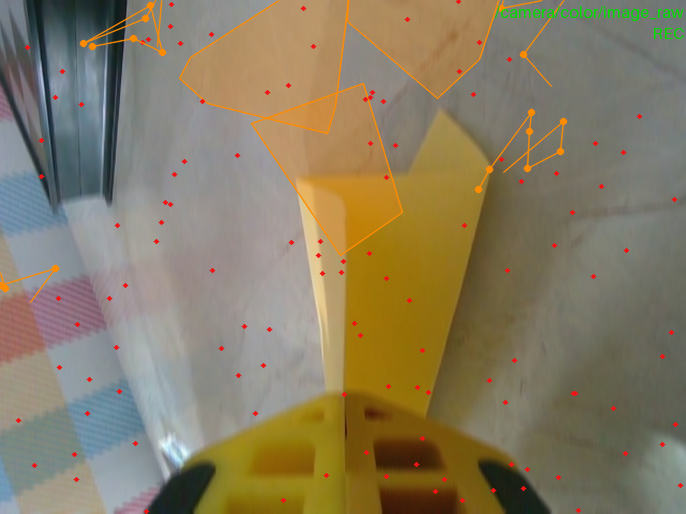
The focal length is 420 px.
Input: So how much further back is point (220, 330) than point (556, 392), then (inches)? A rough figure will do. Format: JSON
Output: {"result_in": 6}
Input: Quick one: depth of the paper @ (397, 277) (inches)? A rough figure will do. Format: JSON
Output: {"result_in": 4}
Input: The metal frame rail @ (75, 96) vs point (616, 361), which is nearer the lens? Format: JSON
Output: {"result": "point (616, 361)"}
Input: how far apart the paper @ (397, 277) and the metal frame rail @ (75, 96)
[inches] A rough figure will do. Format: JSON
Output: {"result_in": 10}
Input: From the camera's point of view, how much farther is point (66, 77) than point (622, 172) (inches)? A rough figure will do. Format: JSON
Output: {"result_in": 7}
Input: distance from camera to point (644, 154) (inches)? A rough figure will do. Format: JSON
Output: {"result_in": 3}
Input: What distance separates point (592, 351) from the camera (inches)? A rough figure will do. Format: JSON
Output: {"result_in": 3}
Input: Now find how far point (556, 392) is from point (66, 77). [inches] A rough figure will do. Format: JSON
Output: {"result_in": 11}
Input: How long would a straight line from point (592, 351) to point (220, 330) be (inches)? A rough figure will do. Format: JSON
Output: {"result_in": 8}
